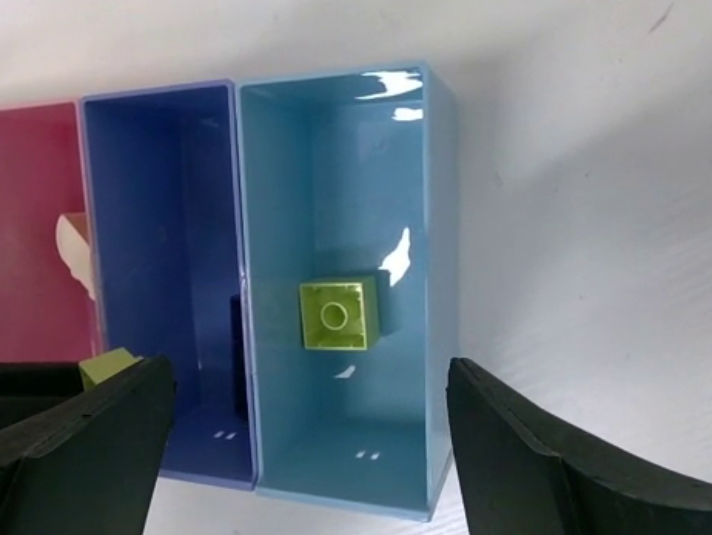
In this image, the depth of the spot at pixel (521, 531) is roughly 9.1cm.
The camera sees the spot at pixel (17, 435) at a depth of 9.1cm.
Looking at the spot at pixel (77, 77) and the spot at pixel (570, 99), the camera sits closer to the spot at pixel (570, 99).
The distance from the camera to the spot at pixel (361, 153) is 28.7cm.
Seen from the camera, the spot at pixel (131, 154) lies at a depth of 28.0cm.
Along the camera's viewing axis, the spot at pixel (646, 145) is 25.3cm out.
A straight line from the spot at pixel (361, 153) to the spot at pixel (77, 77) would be 17.5cm long.
